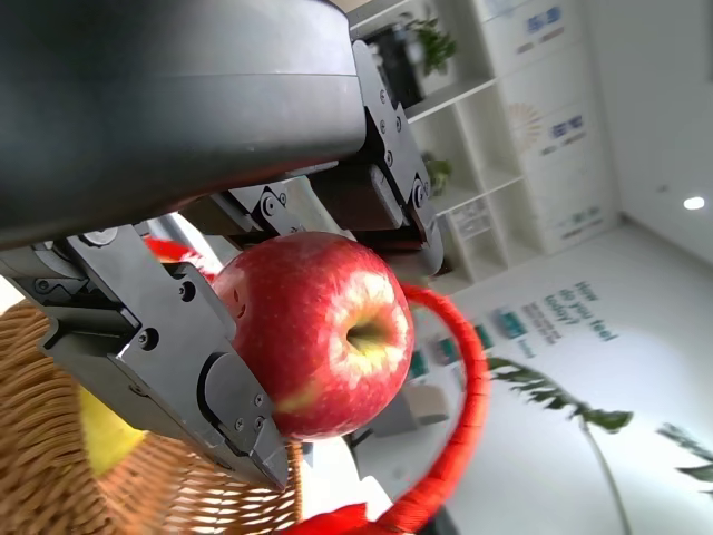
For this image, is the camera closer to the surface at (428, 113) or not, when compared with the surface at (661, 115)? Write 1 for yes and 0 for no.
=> 0
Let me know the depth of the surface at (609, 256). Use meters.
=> 3.57 m
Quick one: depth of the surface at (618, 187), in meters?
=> 3.67 m
